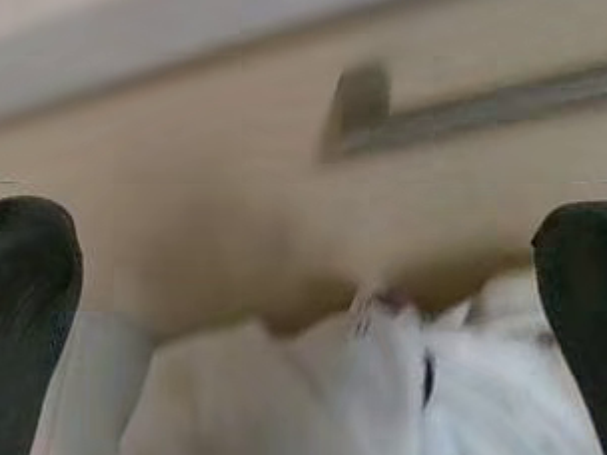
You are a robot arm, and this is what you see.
[INFO] measured depth of the surface at (558, 248): 0.103 metres
[INFO] far object the surface at (200, 42) vs the surface at (546, 234): the surface at (200, 42)
[INFO] the surface at (420, 374) depth: 0.289 metres
[INFO] camera distance difference the surface at (366, 218) vs the surface at (448, 84): 0.110 metres
[INFO] line length the surface at (346, 336) to the surface at (420, 374): 0.042 metres
